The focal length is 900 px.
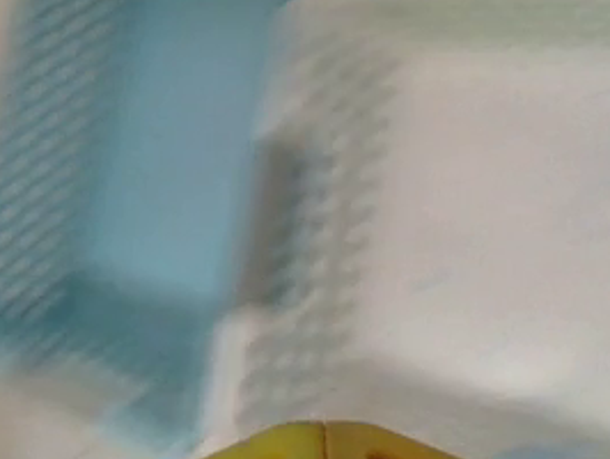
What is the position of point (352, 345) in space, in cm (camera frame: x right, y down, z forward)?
(2.3, 5.5, 44.2)

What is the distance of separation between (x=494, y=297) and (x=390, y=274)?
5.5 cm

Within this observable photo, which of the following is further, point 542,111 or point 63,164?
point 63,164

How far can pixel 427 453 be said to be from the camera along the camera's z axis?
0.276ft

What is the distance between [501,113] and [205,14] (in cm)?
21.0

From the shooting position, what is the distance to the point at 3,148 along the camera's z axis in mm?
523

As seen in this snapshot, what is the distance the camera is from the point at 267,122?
0.39 metres

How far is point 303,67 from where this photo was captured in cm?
39.1

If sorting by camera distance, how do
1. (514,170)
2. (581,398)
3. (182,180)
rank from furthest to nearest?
1. (182,180)
2. (514,170)
3. (581,398)

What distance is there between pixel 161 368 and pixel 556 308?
0.23 meters

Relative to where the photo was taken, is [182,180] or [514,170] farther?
[182,180]

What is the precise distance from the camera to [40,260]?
55.7 cm

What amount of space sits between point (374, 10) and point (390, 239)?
11.3 cm

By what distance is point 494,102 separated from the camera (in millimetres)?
413

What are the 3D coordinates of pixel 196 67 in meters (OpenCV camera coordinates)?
(-0.065, -0.097, 0.536)

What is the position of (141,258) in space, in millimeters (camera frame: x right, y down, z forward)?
(-98, 16, 547)

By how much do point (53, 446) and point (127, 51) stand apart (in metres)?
0.25

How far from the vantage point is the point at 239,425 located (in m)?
0.39

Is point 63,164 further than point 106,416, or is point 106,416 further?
point 63,164

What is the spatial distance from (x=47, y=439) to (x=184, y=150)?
20.9 centimetres

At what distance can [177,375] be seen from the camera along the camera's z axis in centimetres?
50.2

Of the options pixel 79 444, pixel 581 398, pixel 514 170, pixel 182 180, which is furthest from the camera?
pixel 79 444

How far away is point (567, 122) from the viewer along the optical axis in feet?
1.28
